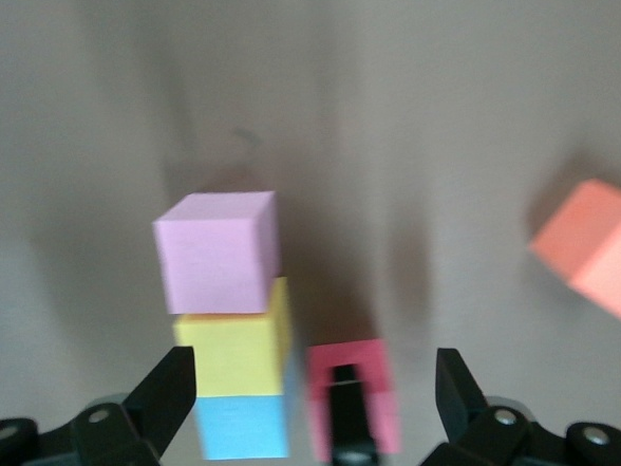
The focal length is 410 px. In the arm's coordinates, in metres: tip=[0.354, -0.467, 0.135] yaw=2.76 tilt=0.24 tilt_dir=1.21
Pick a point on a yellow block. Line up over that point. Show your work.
Yellow block: pixel (240, 349)
Where the gripper would land: (325, 237)
Offset right in the image ~ -0.054 m
Offset up in the image ~ -0.051 m
Image right, in the arm's axes = (cos(yaw), sin(yaw)) = (cos(2.76), sin(2.76)) = (-0.928, 0.372)
Image up, in the arm's axes = (-sin(yaw), cos(yaw)) = (-0.372, -0.928)
Move = offset right * image right + offset up * image up = -0.054 * (-0.928, 0.372) + (-0.051) * (-0.372, -0.928) = (0.069, 0.027) m
New position = tip + move = (0.354, -0.467) + (0.069, 0.027) = (0.423, -0.440) m
Distance to move = sqrt(0.069**2 + 0.027**2) = 0.074 m
Already lined up (within 0.02 m)? 0.074 >= 0.02, so no
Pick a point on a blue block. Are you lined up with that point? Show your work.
Blue block: pixel (240, 426)
Where the gripper would land: (325, 237)
Offset right in the image ~ -0.061 m
Offset up in the image ~ -0.114 m
Image right, in the arm's axes = (cos(yaw), sin(yaw)) = (cos(2.76), sin(2.76)) = (-0.928, 0.372)
Image up, in the arm's axes = (-sin(yaw), cos(yaw)) = (-0.372, -0.928)
Move = offset right * image right + offset up * image up = -0.061 * (-0.928, 0.372) + (-0.114) * (-0.372, -0.928) = (0.099, 0.083) m
New position = tip + move = (0.354, -0.467) + (0.099, 0.083) = (0.453, -0.384) m
Distance to move = sqrt(0.099**2 + 0.083**2) = 0.129 m
Lined up (within 0.02 m)? 0.129 >= 0.02, so no
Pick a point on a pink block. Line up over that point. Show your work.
Pink block: pixel (217, 238)
Where the gripper would land: (325, 237)
Offset right in the image ~ -0.060 m
Offset up in the image ~ 0.026 m
Image right, in the arm's axes = (cos(yaw), sin(yaw)) = (cos(2.76), sin(2.76)) = (-0.928, 0.372)
Image up, in the arm's axes = (-sin(yaw), cos(yaw)) = (-0.372, -0.928)
Move = offset right * image right + offset up * image up = -0.060 * (-0.928, 0.372) + 0.026 * (-0.372, -0.928) = (0.046, -0.046) m
New position = tip + move = (0.354, -0.467) + (0.046, -0.046) = (0.400, -0.513) m
Distance to move = sqrt(0.046**2 + (-0.046)**2) = 0.065 m
Already lined up (within 0.02 m)? 0.065 >= 0.02, so no
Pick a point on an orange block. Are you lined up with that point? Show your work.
Orange block: pixel (608, 241)
Where the gripper would land: (325, 237)
Offset right in the image ~ 0.173 m
Offset up in the image ~ 0.018 m
Image right, in the arm's axes = (cos(yaw), sin(yaw)) = (cos(2.76), sin(2.76)) = (-0.928, 0.372)
Image up, in the arm's axes = (-sin(yaw), cos(yaw)) = (-0.372, -0.928)
Move = offset right * image right + offset up * image up = 0.173 * (-0.928, 0.372) + 0.018 * (-0.372, -0.928) = (-0.167, 0.048) m
New position = tip + move = (0.354, -0.467) + (-0.167, 0.048) = (0.187, -0.419) m
Distance to move = sqrt((-0.167)**2 + 0.048**2) = 0.174 m
Lined up (within 0.02 m)? 0.174 >= 0.02, so no
